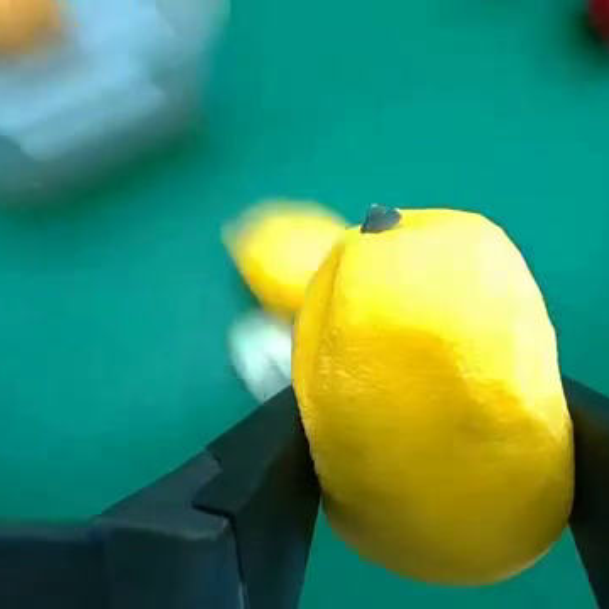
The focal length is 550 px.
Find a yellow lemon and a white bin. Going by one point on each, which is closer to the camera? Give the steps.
Yellow lemon: pixel (427, 373), depth ≈ 7.6 cm
White bin: pixel (21, 126), depth ≈ 19.7 cm
Compare the depths: 7.6 < 19.7
Closer to the camera: yellow lemon
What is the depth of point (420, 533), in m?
0.08
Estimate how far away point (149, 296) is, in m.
0.27
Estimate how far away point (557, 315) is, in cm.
31.4
